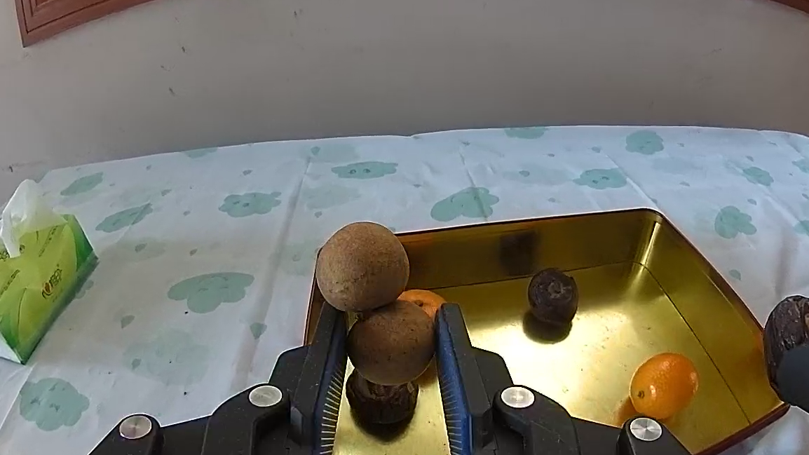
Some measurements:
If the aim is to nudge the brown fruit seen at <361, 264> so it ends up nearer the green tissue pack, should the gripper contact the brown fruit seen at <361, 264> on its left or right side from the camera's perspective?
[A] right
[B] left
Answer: [A] right
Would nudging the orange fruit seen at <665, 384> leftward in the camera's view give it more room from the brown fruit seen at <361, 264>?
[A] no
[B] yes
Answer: [A] no
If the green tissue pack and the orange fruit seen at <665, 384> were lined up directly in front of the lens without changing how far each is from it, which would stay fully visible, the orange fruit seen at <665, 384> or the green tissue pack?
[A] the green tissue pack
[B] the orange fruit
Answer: [B] the orange fruit
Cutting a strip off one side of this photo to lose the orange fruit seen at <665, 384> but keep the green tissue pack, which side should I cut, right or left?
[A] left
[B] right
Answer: [B] right
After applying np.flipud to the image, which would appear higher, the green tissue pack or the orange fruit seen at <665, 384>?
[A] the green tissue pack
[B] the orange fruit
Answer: [B] the orange fruit
